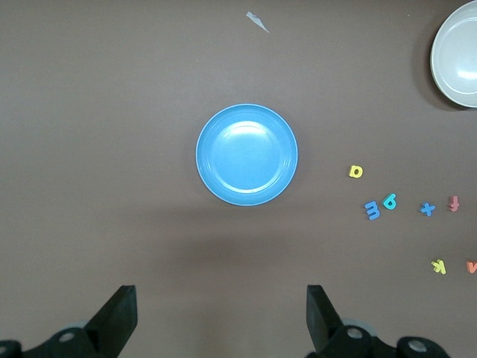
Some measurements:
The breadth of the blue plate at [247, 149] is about 20cm.
